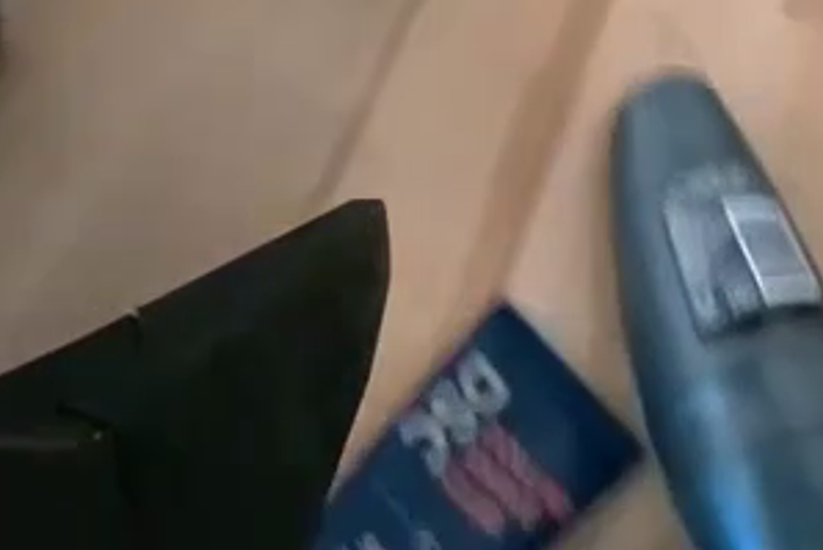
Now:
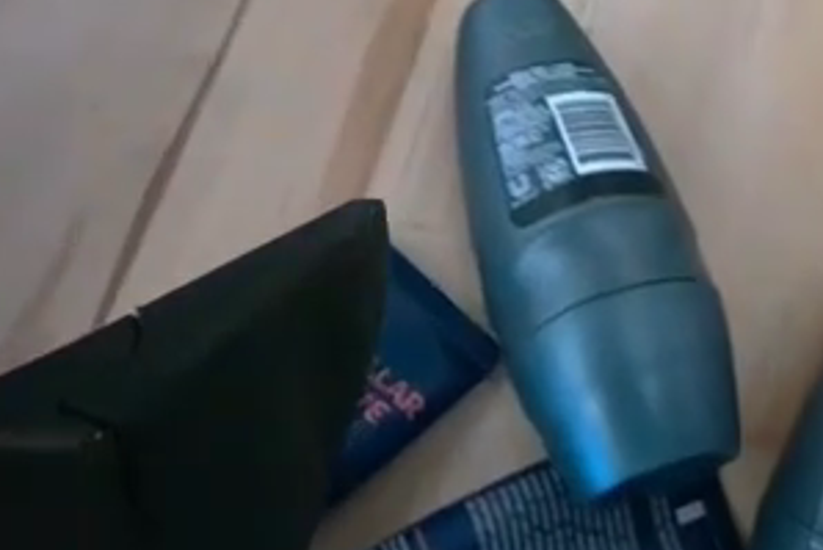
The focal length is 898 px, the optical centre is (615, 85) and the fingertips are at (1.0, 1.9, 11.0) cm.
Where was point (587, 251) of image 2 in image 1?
[767, 383]
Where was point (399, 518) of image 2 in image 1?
out of view
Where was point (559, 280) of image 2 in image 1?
[738, 412]
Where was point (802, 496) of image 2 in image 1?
out of view
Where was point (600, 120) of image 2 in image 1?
[776, 239]
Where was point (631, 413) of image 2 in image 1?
out of view
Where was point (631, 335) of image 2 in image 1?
[811, 488]
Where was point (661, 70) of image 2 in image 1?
[801, 169]
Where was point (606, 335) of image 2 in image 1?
[785, 484]
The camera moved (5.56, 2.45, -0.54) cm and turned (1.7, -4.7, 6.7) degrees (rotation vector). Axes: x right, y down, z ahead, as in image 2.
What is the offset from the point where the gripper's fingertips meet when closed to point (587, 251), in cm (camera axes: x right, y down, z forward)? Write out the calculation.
Same point in image 1: (767, 383)
Lens distortion: small
With the camera's turn undone = (767, 383) rotated by (-1.7, 4.7, -6.7) degrees = (882, 394)
Shift in x = 882 - 587 = 295 px
Pixels from centre = 882 - 615 = 267 px
Depth = (focal length * move right - pixels from centre * move ahead) / shift = (898 * 5.56 - 267 * (-0.54)) / 295 = (4992.88 - (-144.18)) / 295 = 5137.06 / 295 = 17.4 cm
Right of the camera = (x - centre x) * depth / focal length = (587 - 615) * 17.4 / 898 = -0.5 cm
Down from the camera = (y - centre y) * depth / focal length = (251 - 85) * 17.4 / 898 = 3.2 cm
From the fingertips = (right, down, depth) - fingertips = (-0.5, 3.2, 17.4) - (1.0, 1.9, 11.0) = (-1.5, 1.3, 6.4) cm
Is that point where the fingertips would close? no
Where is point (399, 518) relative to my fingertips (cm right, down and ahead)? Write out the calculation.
Same point in image 1: out of view, so can't triangulate
Depth ~ 18.1 cm
Right of the camera = (x - centre x) * depth / focal length = (399 - 615) * 18.1 / 898 = -4.4 cm
Down from the camera = (y - centre y) * depth / focal length = (518 - 85) * 18.1 / 898 = 8.7 cm
From the fingertips = (right, down, depth) - fingertips = (-4.4, 8.7, 18.1) - (1.0, 1.9, 11.0) = (-5.4, 6.8, 7.1) cm
Is that point where the fingertips would close? no
